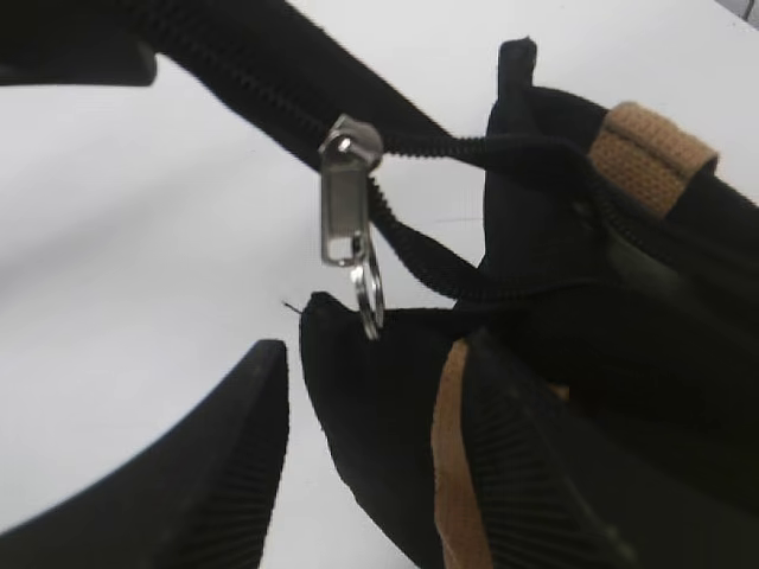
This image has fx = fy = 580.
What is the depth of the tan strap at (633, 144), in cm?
15.2
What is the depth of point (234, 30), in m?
0.10
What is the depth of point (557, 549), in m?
0.07
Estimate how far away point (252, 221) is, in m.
0.32
